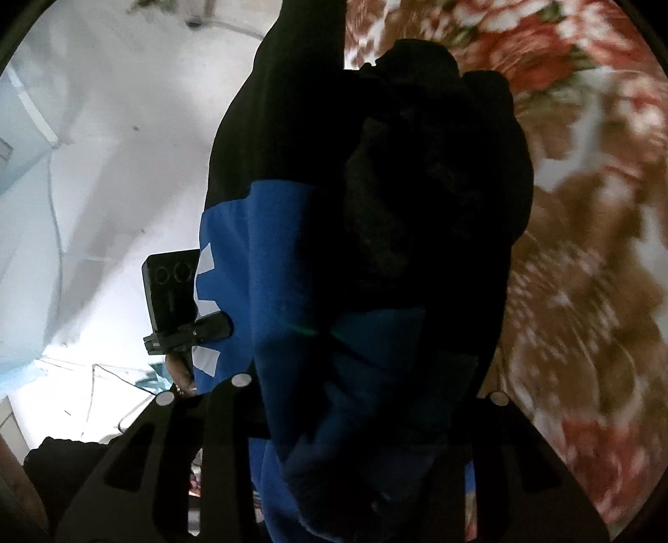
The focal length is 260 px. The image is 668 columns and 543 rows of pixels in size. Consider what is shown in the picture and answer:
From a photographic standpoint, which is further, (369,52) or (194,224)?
(194,224)

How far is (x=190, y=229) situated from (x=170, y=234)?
0.113 m

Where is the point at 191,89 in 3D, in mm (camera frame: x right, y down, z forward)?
(-535, -681, 676)

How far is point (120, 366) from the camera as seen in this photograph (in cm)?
94.9

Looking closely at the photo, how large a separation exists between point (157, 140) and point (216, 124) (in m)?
0.446

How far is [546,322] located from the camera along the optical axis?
0.147 meters

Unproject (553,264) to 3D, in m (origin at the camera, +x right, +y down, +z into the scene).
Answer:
(0.171, -0.005, 0.148)

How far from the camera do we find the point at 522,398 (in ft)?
0.499

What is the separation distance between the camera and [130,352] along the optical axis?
975 mm

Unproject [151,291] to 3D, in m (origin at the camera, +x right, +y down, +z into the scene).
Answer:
(-0.165, 0.018, 0.191)

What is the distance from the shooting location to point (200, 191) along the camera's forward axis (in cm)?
118.6

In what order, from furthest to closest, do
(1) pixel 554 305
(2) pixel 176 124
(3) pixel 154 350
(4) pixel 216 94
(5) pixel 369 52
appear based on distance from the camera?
(2) pixel 176 124, (4) pixel 216 94, (5) pixel 369 52, (3) pixel 154 350, (1) pixel 554 305

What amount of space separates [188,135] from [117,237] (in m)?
0.630

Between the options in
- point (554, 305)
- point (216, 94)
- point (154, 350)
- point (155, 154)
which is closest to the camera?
point (554, 305)

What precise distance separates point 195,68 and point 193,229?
81.7 centimetres

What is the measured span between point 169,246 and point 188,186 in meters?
0.328

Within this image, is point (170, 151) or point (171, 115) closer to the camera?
point (171, 115)

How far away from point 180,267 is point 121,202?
123.5 centimetres

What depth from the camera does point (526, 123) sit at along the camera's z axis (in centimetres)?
15.6

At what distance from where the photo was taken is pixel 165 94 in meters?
0.667

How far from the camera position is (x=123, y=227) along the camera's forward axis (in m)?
0.969

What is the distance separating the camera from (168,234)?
1125mm

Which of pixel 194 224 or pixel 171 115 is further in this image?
pixel 194 224
